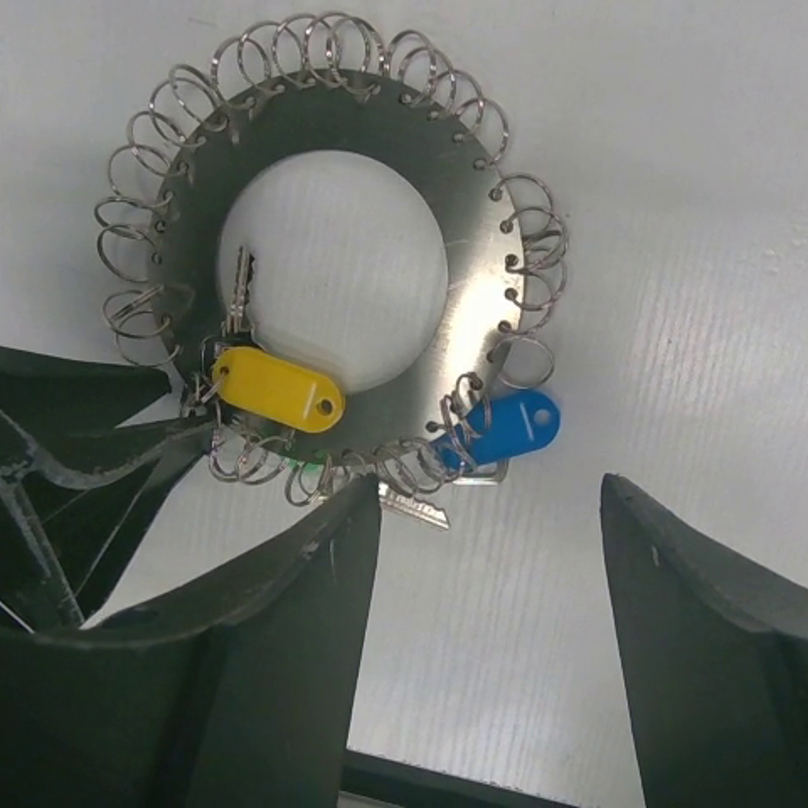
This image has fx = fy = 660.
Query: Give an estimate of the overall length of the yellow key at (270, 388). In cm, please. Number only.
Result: 5.2
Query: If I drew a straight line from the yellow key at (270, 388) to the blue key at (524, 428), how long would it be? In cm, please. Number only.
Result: 9.6
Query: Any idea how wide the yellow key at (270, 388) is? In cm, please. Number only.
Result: 2.2
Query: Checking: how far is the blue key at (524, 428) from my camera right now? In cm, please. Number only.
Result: 25.0
